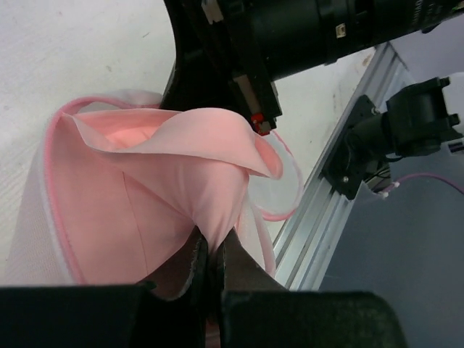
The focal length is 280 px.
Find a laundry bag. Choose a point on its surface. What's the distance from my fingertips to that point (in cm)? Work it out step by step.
Where the fingertips would meet: at (220, 223), depth ≈ 14.8 cm
Laundry bag: at (96, 202), depth ≈ 22.2 cm
Forward = object depth - fingertip depth = 22.2 - 14.8 = 7.4 cm
Right of the fingertips ≈ -10.3 cm
Down from the fingertips ≈ -0.4 cm
Distance = √(forward² + right² + down²) = √(7.4² + (-10.3)² + (-0.4)²) = 12.7 cm
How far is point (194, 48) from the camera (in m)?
0.157
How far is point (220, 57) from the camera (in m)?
0.152
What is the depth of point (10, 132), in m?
0.232
